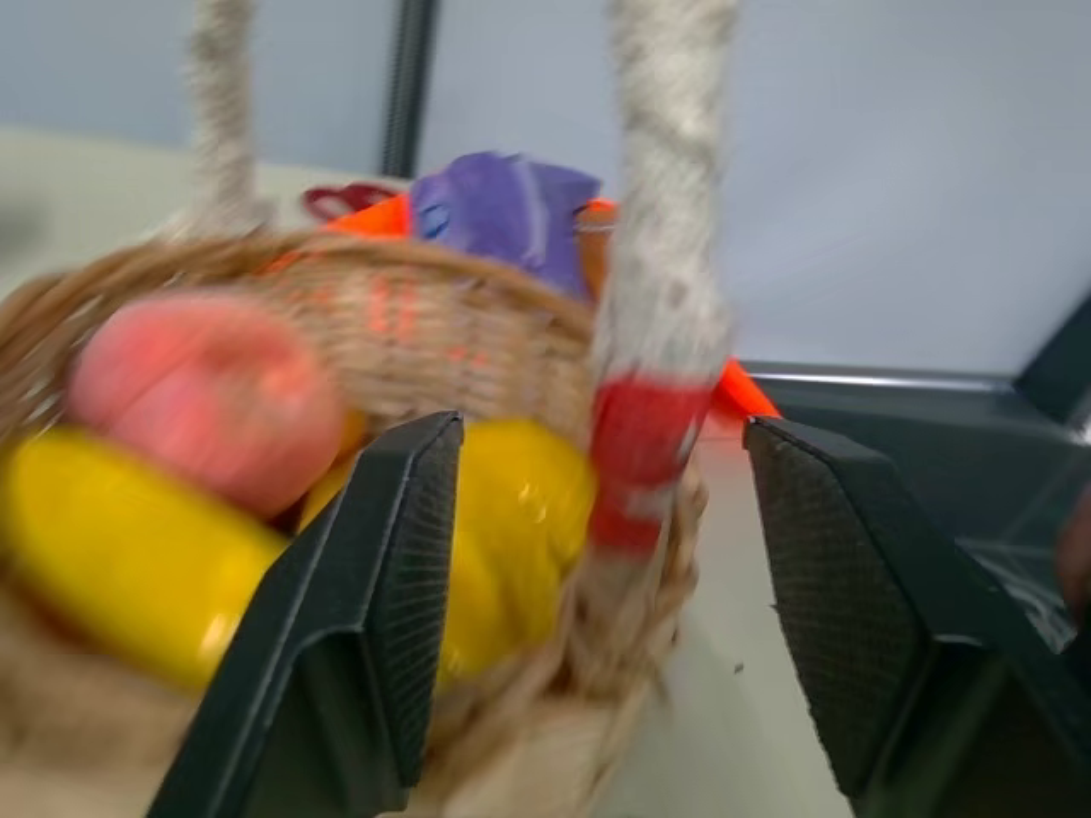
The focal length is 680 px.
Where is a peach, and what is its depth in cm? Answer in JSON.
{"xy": [202, 382], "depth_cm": 18.0}
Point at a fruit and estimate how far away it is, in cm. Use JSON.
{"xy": [138, 558], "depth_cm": 14.8}
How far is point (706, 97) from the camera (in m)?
0.103
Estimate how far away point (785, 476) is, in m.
0.088
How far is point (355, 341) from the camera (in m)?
0.258
